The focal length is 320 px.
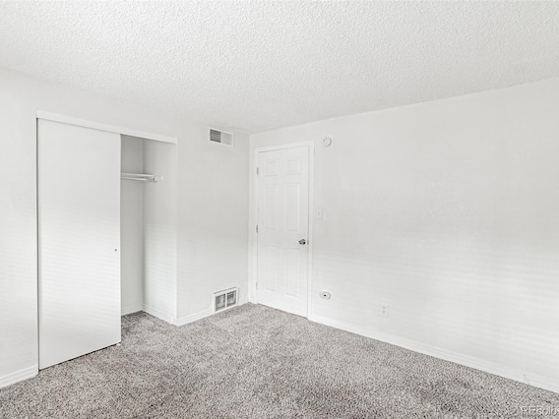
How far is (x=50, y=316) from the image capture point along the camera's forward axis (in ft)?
8.23

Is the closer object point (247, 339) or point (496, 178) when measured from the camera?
point (496, 178)

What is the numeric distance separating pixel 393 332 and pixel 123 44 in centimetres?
328

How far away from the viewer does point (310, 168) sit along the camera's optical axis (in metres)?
3.74

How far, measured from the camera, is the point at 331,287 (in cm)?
357

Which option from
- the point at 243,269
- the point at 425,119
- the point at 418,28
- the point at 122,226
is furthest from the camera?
the point at 243,269

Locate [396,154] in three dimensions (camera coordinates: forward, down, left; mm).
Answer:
(3148, -537, -1144)

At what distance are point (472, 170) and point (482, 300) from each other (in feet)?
3.60

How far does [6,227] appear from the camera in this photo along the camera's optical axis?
225cm

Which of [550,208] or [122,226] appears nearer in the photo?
[550,208]

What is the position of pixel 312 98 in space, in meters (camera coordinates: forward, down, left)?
(2.88, -1.00, -0.30)

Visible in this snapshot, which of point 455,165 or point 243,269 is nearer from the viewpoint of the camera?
point 455,165

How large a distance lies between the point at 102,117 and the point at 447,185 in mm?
3147

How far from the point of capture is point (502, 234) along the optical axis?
8.60 ft

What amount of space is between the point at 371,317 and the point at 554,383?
141 centimetres

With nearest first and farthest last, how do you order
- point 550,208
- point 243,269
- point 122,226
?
point 550,208 < point 122,226 < point 243,269

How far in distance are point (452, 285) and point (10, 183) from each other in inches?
144

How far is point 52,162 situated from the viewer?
2487 mm

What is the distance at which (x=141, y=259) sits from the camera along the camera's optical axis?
152 inches

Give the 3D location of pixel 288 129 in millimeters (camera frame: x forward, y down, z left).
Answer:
(3932, -996, -111)

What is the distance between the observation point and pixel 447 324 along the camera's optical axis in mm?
2862

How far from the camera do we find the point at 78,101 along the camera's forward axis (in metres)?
2.62

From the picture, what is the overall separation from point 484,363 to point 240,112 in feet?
10.4
